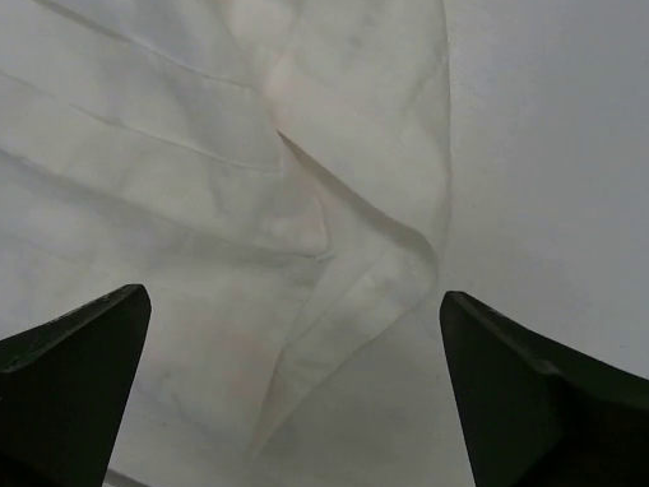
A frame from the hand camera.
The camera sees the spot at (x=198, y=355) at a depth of 29 cm.
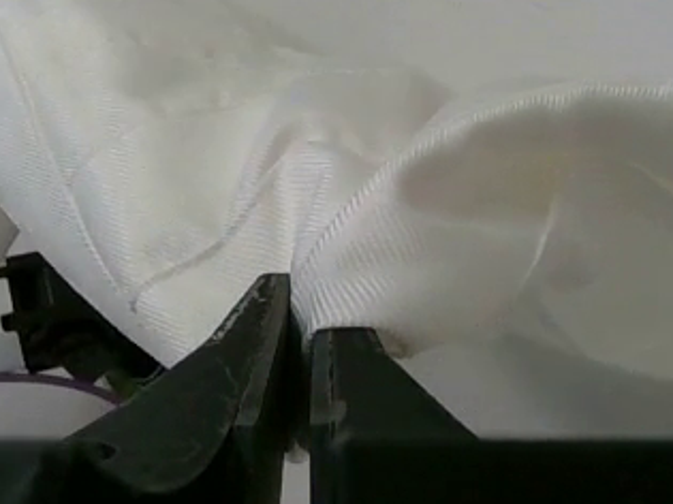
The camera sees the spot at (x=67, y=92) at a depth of 20 cm.
